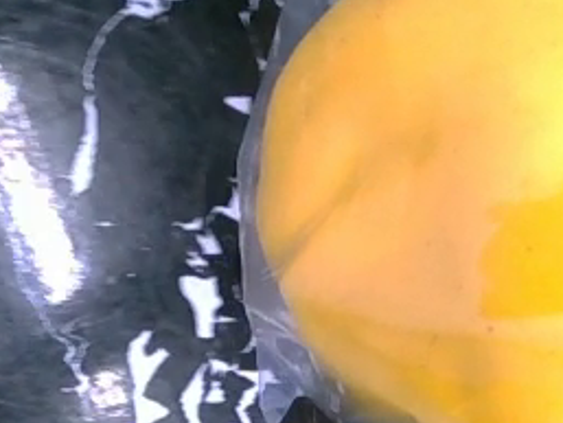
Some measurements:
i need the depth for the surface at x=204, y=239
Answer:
7.1 inches.
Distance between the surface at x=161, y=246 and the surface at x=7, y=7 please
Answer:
2.1 inches.
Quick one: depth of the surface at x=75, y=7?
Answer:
6.6 inches.
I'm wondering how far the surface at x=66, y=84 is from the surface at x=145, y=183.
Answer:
0.9 inches.
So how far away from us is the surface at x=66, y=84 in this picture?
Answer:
6.8 inches.
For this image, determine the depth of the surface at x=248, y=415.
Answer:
7.5 inches.
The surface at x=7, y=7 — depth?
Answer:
6.6 inches.
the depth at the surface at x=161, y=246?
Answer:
7.1 inches.
